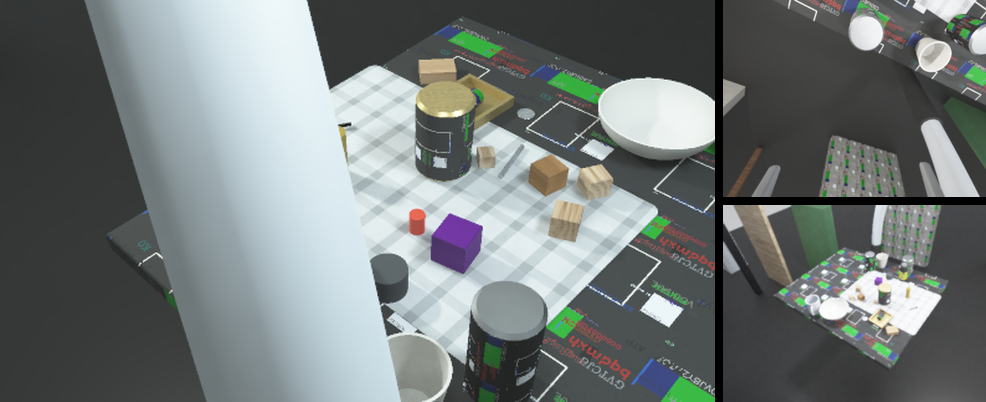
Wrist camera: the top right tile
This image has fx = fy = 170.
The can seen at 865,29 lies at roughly 34.1 cm from the camera.
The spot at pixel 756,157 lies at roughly 190.4 cm from the camera.
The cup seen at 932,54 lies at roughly 46.3 cm from the camera.
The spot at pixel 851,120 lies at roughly 173.2 cm from the camera.
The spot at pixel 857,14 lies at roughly 35.6 cm from the camera.
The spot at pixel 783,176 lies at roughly 234.4 cm from the camera.
